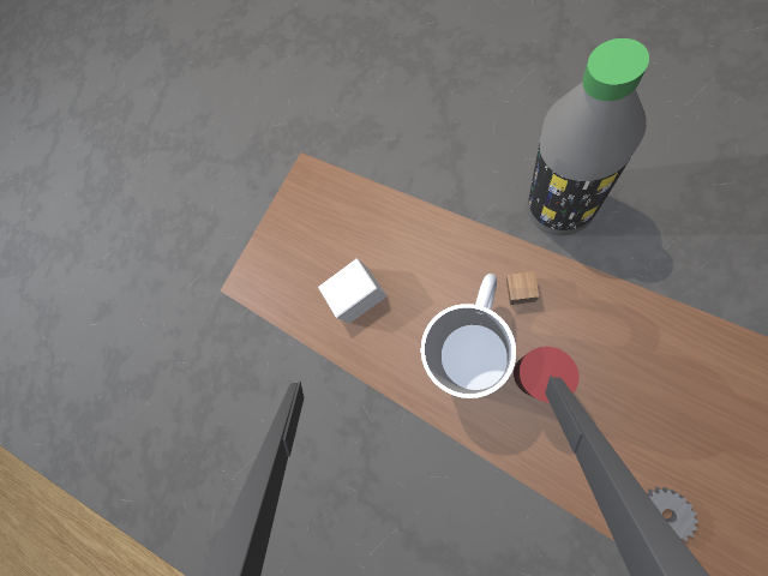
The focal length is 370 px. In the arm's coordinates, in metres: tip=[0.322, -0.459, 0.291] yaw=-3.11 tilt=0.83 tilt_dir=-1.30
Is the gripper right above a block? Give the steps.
Block: at (352, 292)
Where the gripper would land if lowered straight down: (469, 381)
Offset right in the image ~ -0.108 m
Offset up in the image ~ 0.090 m
Image right, in the arm's axes = (cos(yaw), sin(yaw)) = (cos(-3.11), sin(-3.11)) = (-1.000, -0.032)
Image up, in the arm's axes = (-sin(yaw), cos(yaw)) = (0.032, -1.000)
Move = offset right * image right + offset up * image up = -0.108 * (-1.000, -0.032) + 0.090 * (0.032, -1.000) = (0.111, -0.087) m
Target = tip + move = (0.322, -0.459) + (0.111, -0.087) = (0.433, -0.546) m
Distance to move = sqrt(0.111**2 + (-0.087)**2) = 0.141 m
Lined up (within 0.02 m)? 0.141 >= 0.02, so no
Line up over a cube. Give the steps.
Cube: at (522, 288)
Where the gripper would land if lowered straight down: (469, 381)
Offset right in the image ~ 0.056 m
Offset up in the image ~ 0.083 m
Image right, in the arm's axes = (cos(yaw), sin(yaw)) = (cos(-3.11), sin(-3.11)) = (-1.000, -0.032)
Image up, in the arm's axes = (-sin(yaw), cos(yaw)) = (0.032, -1.000)
Move = offset right * image right + offset up * image up = 0.056 * (-1.000, -0.032) + 0.083 * (0.032, -1.000) = (-0.053, -0.085) m
Target = tip + move = (0.322, -0.459) + (-0.053, -0.085) = (0.269, -0.544) m
Distance to move = sqrt((-0.053)**2 + (-0.085)**2) = 0.100 m
Already lined up (within 0.02 m)? 0.100 >= 0.02, so no
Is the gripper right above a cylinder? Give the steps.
Cylinder: at (541, 369)
Where the gripper would land if lowered straight down: (469, 381)
Offset right in the image ~ 0.056 m
Offset up in the image ~ 0.009 m
Image right, in the arm's axes = (cos(yaw), sin(yaw)) = (cos(-3.11), sin(-3.11)) = (-1.000, -0.032)
Image up, in the arm's axes = (-sin(yaw), cos(yaw)) = (0.032, -1.000)
Move = offset right * image right + offset up * image up = 0.056 * (-1.000, -0.032) + 0.009 * (0.032, -1.000) = (-0.056, -0.011) m
Target = tip + move = (0.322, -0.459) + (-0.056, -0.011) = (0.266, -0.470) m
Distance to move = sqrt((-0.056)**2 + (-0.011)**2) = 0.057 m
Lined up (within 0.02 m)? 0.057 >= 0.02, so no
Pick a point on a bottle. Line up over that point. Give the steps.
Bottle: at (588, 139)
Where the gripper would land if lowered straight down: (469, 381)
Offset right in the image ~ 0.095 m
Offset up in the image ~ 0.151 m
Image right, in the arm's axes = (cos(yaw), sin(yaw)) = (cos(-3.11), sin(-3.11)) = (-1.000, -0.032)
Image up, in the arm's axes = (-sin(yaw), cos(yaw)) = (0.032, -1.000)
Move = offset right * image right + offset up * image up = 0.095 * (-1.000, -0.032) + 0.151 * (0.032, -1.000) = (-0.090, -0.154) m
Target = tip + move = (0.322, -0.459) + (-0.090, -0.154) = (0.232, -0.613) m
Distance to move = sqrt((-0.090)**2 + (-0.154)**2) = 0.178 m
Already lined up (within 0.02 m)? 0.178 >= 0.02, so no
